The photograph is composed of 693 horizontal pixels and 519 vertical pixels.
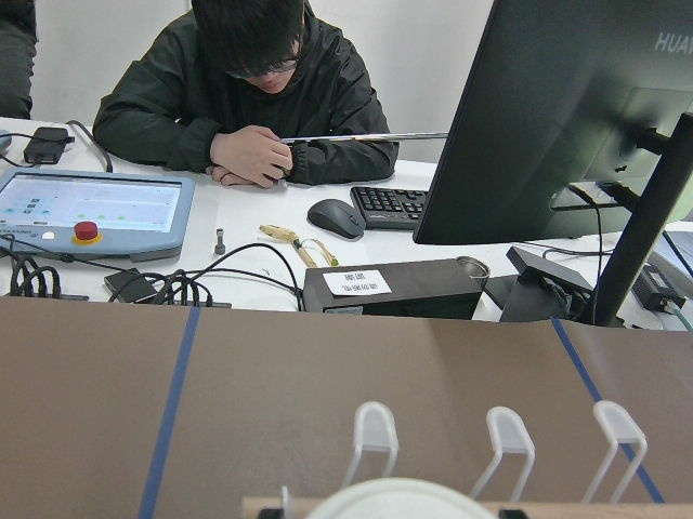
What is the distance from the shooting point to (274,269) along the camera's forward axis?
75.6cm

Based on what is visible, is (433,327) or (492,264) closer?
(433,327)

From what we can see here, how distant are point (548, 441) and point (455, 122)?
32.2 cm

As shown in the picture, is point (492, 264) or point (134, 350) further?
point (492, 264)

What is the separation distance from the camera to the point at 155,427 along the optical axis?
1.283 ft

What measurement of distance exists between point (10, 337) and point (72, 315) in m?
0.052

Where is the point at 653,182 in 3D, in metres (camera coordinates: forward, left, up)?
(0.593, -0.363, 0.090)

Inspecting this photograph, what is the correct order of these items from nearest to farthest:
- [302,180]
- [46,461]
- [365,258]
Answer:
1. [46,461]
2. [365,258]
3. [302,180]

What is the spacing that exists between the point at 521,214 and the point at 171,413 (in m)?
0.469

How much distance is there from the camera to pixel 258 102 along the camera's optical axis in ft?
3.478

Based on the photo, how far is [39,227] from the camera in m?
0.700

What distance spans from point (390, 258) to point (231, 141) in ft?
1.203

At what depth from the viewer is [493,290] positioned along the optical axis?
79.0 centimetres

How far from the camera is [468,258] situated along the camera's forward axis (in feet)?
2.507

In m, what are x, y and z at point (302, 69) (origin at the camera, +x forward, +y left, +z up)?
(1.029, 0.093, 0.387)

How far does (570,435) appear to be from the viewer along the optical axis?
451 mm

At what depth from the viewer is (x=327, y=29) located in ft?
3.520

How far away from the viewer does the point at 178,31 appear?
993mm

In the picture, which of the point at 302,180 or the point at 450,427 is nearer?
the point at 450,427

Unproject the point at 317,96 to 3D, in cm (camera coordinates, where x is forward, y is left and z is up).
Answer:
(107.7, 6.5, 34.7)

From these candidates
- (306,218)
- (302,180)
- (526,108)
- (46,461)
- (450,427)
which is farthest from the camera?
(302,180)

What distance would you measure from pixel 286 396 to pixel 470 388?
0.575ft

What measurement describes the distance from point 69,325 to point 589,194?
24.57 inches
